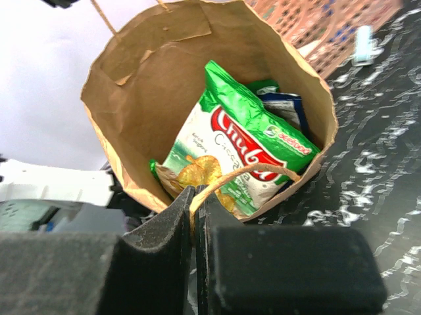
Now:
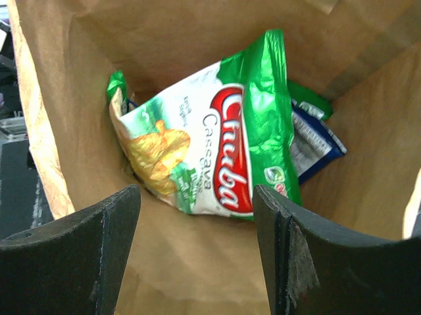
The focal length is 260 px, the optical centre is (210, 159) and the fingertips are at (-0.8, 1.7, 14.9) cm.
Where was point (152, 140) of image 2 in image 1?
[190, 170]
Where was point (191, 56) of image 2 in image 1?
[179, 112]
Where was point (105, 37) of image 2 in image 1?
[134, 137]
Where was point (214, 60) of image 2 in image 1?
[193, 104]
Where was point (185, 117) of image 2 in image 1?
[202, 146]
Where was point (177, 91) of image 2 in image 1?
[185, 132]
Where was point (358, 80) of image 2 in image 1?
[261, 55]
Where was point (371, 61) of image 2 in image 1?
[252, 41]
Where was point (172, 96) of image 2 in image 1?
[185, 137]
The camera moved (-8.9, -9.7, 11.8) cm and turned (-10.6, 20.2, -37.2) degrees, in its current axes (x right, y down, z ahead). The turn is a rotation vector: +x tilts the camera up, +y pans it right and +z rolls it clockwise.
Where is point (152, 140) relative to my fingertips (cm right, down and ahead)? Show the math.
Same point in image 1: (190, 170)
Lens distortion: small
Without the rotation = (190, 170) rotated by (10.6, -20.2, 37.2) degrees = (110, 76)
Parallax in y = 76 − 140 = -64 px
Pixels from centre = 76 − 159 = -83 px
Depth = (focal length × move down − pixels from centre × move ahead) ÷ parallax = (260 × (-9.7) − (-83) × 11.8) ÷ (-64) = (-2522 − (-979.4)) ÷ (-64) = -1542.6 ÷ (-64) = 24.1 cm
Right of the camera = (x − centre x) × depth ÷ focal length = (152 − 210) × 24.1 ÷ 260 = -5.4 cm
Down from the camera = (y − centre y) × depth ÷ focal length = (140 − 159) × 24.1 ÷ 260 = -1.8 cm
From the fingertips = (right, down, depth) − fingertips = (-5.4, -1.8, 24.1) − (-0.8, 1.7, 14.9) = (-4.6, -3.5, 9.2) cm
Between the fingers? no
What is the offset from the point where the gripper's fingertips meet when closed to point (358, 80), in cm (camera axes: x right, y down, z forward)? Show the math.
Same point in image 1: (261, 55)
Lens distortion: small
Without the rotation = (261, 55) rotated by (10.6, -20.2, 37.2) degrees = (245, 31)
Parallax in x = 245 − 358 = -113 px
Pixels from centre = 245 − 210 = 35 px
Depth = (focal length × move right − pixels from centre × move ahead) ÷ parallax = (260 × (-8.9) − 35 × 11.8) ÷ (-113) = (-2314 − 413) ÷ (-113) = -2727 ÷ (-113) = 24.1 cm
Right of the camera ≈ 13.8 cm
Down from the camera ≈ -7.5 cm
From the fingertips = (right, down, depth) − fingertips = (13.8, -7.5, 24.1) − (-0.8, 1.7, 14.9) = (14.6, -9.2, 9.2) cm
Between the fingers? no
